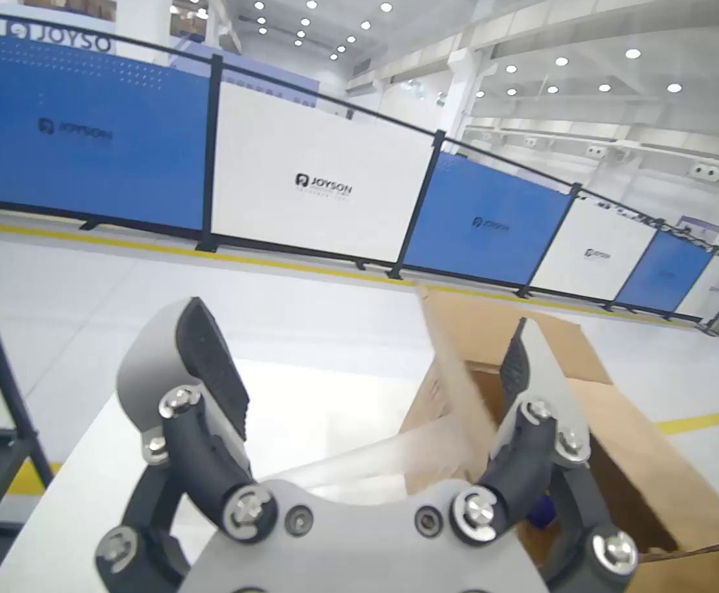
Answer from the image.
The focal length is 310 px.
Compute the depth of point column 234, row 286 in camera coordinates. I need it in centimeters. about 187.1 cm
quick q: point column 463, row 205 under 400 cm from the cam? yes
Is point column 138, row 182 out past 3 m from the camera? no
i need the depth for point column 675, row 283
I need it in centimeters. about 334.1 cm
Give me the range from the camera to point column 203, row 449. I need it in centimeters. about 6.9 cm
